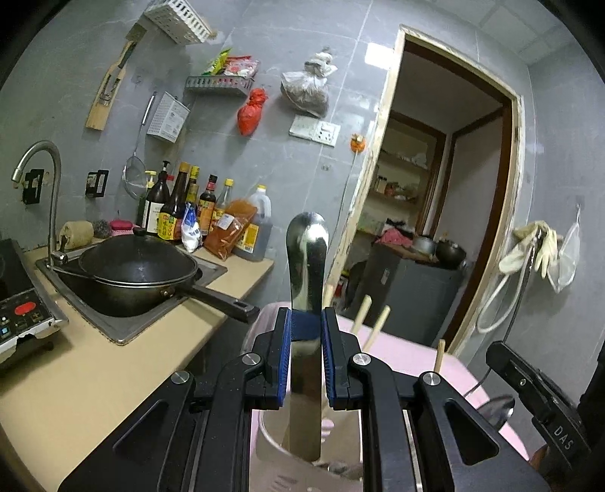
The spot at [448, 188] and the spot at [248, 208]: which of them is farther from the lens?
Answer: spot at [448, 188]
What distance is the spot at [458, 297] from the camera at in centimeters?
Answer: 118.0
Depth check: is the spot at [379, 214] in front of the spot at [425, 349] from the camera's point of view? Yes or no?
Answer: no
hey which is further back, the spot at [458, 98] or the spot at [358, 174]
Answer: spot at [458, 98]
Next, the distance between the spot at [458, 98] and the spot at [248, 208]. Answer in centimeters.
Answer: 174.7
